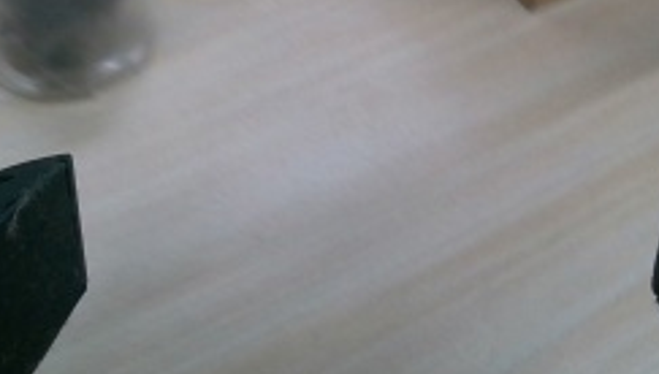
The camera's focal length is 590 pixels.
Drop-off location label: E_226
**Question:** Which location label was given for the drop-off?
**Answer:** The drop-off location label is E_226.

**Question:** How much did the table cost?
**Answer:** Can't tell from the photo.

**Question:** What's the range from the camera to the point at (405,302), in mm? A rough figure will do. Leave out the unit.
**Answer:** 143

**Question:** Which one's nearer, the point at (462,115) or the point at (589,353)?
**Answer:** point at (589,353)

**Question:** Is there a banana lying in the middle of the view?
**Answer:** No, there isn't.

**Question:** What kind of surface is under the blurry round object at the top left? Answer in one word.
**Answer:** Table

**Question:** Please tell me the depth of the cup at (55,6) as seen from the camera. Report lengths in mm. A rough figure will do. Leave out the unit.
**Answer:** 145

